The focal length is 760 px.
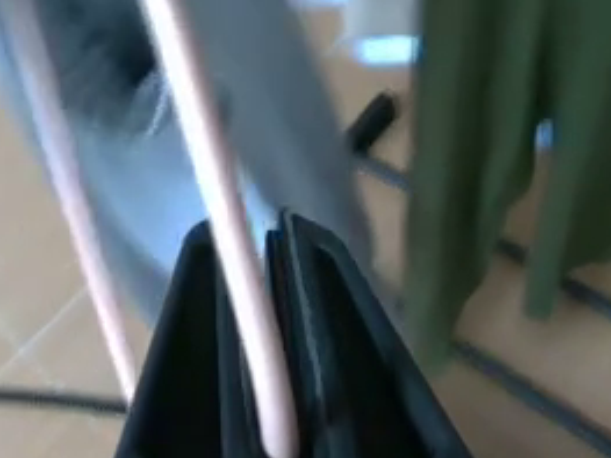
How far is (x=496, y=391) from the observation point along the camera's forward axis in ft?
3.311

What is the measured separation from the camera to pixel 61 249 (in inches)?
48.37

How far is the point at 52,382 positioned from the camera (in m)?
1.129

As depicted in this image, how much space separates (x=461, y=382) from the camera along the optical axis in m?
1.024

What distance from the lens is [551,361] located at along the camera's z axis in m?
1.014

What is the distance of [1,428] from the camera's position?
110.8 centimetres

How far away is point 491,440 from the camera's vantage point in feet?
3.253

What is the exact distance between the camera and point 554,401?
39.17 inches
